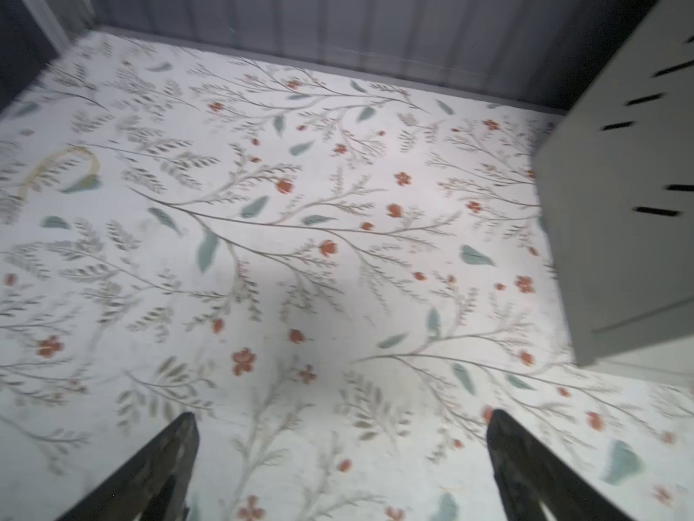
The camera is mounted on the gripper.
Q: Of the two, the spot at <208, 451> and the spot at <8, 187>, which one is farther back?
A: The spot at <8, 187>
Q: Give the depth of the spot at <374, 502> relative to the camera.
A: 6.9 inches
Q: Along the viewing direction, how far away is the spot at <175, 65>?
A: 13.2 inches
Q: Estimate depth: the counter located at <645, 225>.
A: 7.5 inches
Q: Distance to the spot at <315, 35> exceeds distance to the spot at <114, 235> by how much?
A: 5.6 inches
